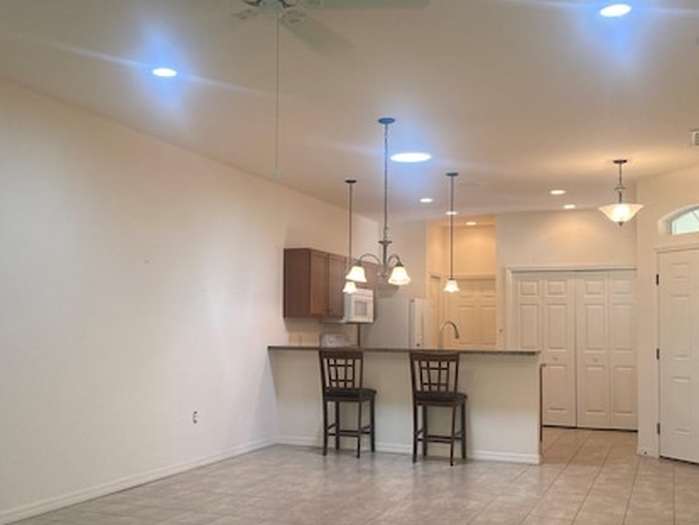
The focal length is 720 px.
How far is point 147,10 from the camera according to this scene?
134 inches

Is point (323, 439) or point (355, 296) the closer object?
point (323, 439)

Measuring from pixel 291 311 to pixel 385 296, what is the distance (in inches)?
116

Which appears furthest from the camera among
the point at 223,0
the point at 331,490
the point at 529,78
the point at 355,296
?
the point at 355,296

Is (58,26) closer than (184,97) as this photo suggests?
Yes

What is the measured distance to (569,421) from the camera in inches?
356

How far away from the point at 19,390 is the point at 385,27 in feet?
9.91

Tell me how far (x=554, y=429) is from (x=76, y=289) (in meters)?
6.29

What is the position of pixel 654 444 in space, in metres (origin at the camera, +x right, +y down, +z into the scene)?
(2.91, 1.76, 7.07)

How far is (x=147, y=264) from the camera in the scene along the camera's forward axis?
5.52 m

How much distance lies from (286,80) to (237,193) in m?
2.56

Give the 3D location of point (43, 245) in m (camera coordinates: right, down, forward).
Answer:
(-1.99, -0.11, 4.54)

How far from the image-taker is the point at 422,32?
12.2ft

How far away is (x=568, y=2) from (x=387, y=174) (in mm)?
3777

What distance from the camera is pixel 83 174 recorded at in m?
4.91

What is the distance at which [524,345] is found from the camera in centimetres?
928

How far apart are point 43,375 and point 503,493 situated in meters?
3.34

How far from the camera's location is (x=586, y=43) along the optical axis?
3901mm

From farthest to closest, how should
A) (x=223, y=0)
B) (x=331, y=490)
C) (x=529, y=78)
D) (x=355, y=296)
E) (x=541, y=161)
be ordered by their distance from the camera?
1. (x=355, y=296)
2. (x=541, y=161)
3. (x=331, y=490)
4. (x=529, y=78)
5. (x=223, y=0)

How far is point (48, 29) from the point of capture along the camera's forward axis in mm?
3576

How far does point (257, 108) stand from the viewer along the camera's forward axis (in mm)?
4942

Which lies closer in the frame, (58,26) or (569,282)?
(58,26)

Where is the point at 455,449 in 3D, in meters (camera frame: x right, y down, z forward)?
(0.98, 1.75, 6.72)
